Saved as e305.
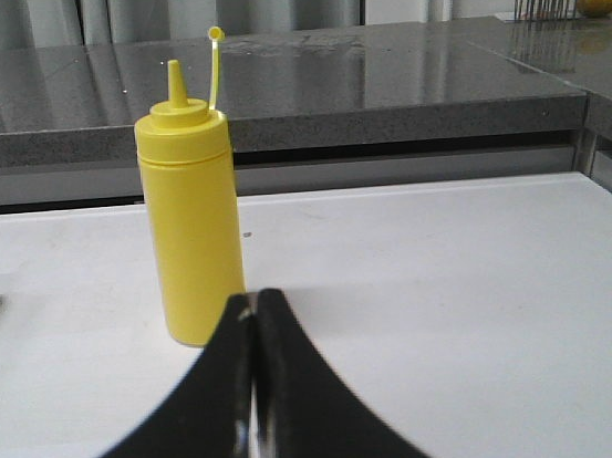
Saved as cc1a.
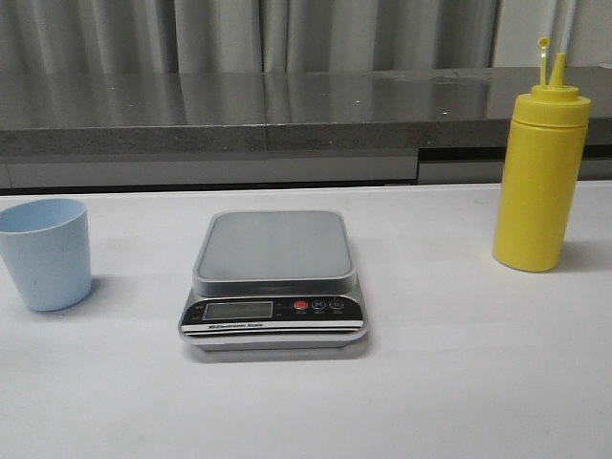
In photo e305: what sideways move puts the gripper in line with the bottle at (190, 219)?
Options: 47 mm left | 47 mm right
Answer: 47 mm left
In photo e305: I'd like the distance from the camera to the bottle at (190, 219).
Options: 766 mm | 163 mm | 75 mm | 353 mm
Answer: 353 mm
